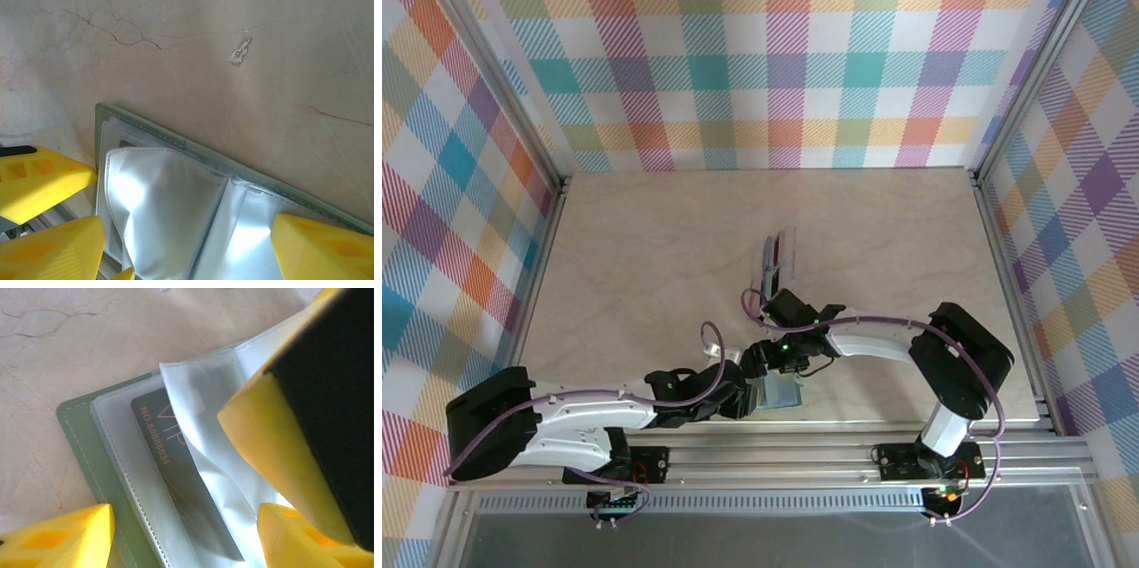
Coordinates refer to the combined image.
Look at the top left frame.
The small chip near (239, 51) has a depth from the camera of 9 cm.
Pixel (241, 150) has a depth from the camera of 10 cm.
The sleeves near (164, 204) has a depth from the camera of 12 cm.
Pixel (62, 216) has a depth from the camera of 21 cm.
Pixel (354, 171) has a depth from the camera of 8 cm.
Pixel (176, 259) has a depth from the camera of 13 cm.
